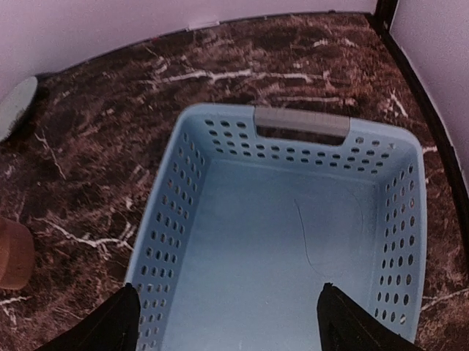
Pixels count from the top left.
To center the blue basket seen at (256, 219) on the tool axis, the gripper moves 3 cm to the right and 6 cm down.
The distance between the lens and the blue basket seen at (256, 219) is 25 cm.
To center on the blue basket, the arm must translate right.
